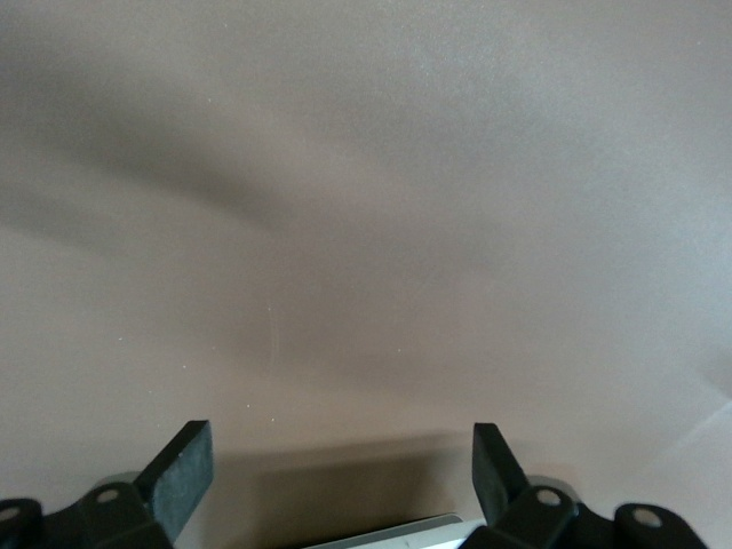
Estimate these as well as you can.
Query: Does the camera see the surface at [547, 174] from a shorter distance than the surface at [191, 28]?
Result: no
Query: I want to know how far the surface at [221, 395] is from the camera.
Result: ~30.5 centimetres
Query: What distance is the surface at [553, 122] from the camera at?
Result: ~24.1 centimetres
Query: What is the distance between the camera and the surface at [526, 423]?
Result: ~43.1 centimetres
Query: How far is the surface at [92, 173] from me, looking through this camera?
Result: ~20.1 centimetres
Query: How far from the camera would you say the surface at [504, 356] is?
Result: ~35.5 centimetres
